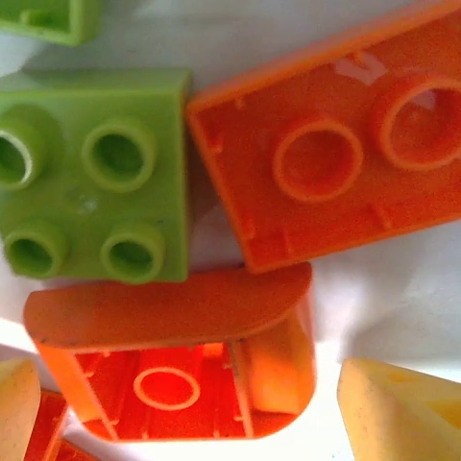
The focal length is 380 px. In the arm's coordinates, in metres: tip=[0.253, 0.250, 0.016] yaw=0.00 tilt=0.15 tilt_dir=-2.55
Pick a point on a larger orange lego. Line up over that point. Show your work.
Larger orange lego: at (206, 357)
Where the gripper would land: (189, 377)
Offset right in the image ≈ 0.004 m
Offset up in the image ≈ 0.013 m
Image right, in the arm's axes = (cos(yaw), sin(yaw)) = (cos(0.00), sin(0.00)) = (1.000, 0.000)
Image up, in the arm's axes = (-sin(yaw), cos(yaw)) = (0.000, 1.000)
Move = offset right · image right + offset up · image up = 0.004 · (1.000, 0.000) + 0.013 · (0.000, 1.000) = (0.004, 0.013) m
New position = tip + move = (0.253, 0.250) + (0.004, 0.013) = (0.257, 0.263) m
Distance to move = √(0.004² + 0.013²) = 0.014 m
Lined up to begin with (within 0.02 m)? 0.014 < 0.02, so yes
